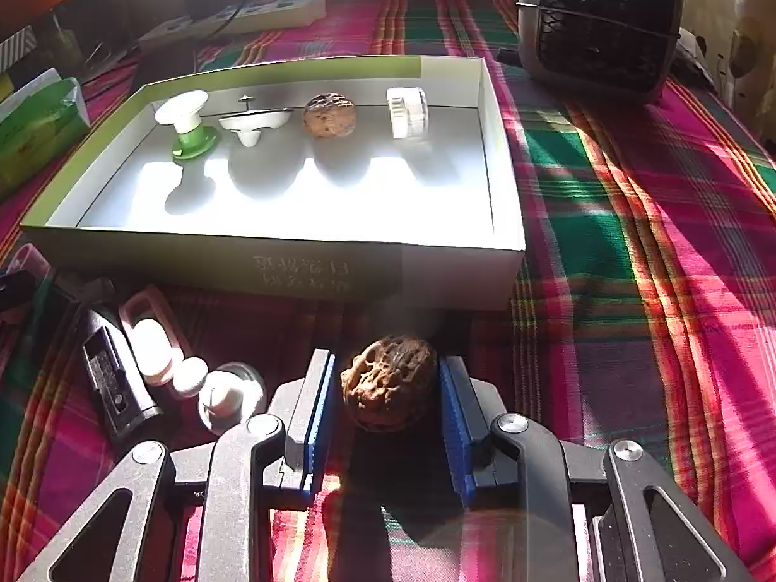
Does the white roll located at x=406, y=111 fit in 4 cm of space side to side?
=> yes
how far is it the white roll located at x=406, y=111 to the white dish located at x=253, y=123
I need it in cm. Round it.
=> approx 9 cm
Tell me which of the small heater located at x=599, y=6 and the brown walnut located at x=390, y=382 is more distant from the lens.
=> It would be the small heater.
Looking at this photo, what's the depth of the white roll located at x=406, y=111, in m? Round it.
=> It's 0.19 m away.
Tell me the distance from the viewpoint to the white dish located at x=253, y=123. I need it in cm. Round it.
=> It's about 20 cm away.
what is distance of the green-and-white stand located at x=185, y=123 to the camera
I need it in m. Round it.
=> It's about 0.20 m away.
